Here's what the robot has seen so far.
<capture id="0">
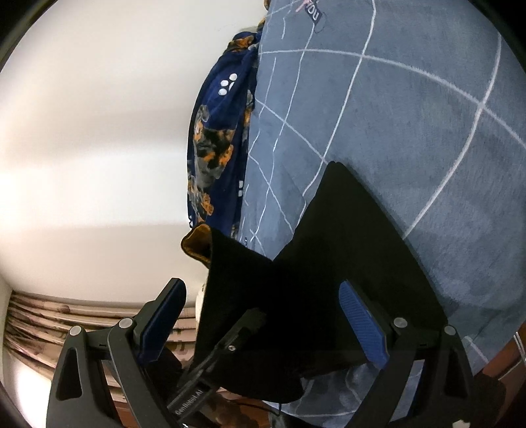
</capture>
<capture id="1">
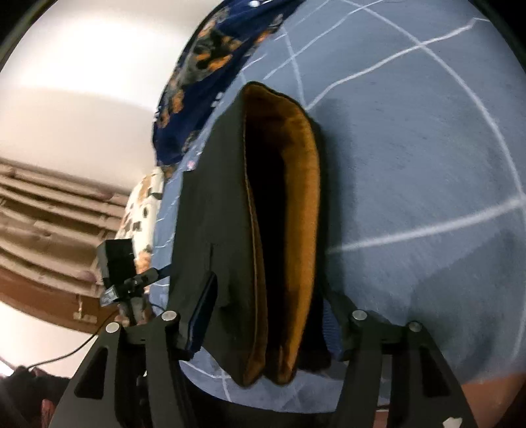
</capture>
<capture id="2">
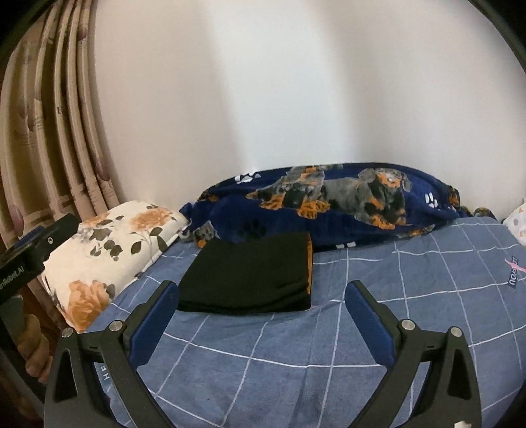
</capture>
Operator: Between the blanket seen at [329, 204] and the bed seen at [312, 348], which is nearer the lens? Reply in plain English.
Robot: The bed, it seems.
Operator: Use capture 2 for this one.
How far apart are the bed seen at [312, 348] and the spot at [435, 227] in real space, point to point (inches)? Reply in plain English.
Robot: About 17.9 inches.
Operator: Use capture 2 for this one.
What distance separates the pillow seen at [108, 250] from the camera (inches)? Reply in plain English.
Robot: It's roughly 20.7 inches from the lens.
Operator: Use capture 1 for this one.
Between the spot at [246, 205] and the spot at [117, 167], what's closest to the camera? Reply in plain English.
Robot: It's the spot at [246, 205].
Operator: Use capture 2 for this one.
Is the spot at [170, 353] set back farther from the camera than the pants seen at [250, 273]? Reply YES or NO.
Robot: NO
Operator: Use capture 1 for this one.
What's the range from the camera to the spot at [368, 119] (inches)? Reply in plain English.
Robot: The camera is 4.0 inches from the spot at [368, 119].
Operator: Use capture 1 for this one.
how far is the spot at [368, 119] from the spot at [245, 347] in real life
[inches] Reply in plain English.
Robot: It's about 5.9 inches.
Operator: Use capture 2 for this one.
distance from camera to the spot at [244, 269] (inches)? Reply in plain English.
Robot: 16.6 inches from the camera.
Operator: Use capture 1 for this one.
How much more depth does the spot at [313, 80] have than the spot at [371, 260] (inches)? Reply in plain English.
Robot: It's 2.5 inches farther away.
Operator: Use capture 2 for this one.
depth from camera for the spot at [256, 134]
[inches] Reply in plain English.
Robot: I'd estimate 23.1 inches.
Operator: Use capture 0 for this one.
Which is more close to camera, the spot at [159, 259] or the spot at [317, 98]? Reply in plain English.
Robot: Pretty sure it's the spot at [317, 98].
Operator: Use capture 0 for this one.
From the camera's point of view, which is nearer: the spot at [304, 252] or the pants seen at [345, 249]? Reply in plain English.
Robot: The pants seen at [345, 249] is the nearer one.
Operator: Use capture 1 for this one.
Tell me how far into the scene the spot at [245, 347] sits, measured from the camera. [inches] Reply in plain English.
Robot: Approximately 3.6 inches.
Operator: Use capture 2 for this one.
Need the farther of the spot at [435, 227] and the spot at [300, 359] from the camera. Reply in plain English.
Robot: The spot at [435, 227] is deeper.
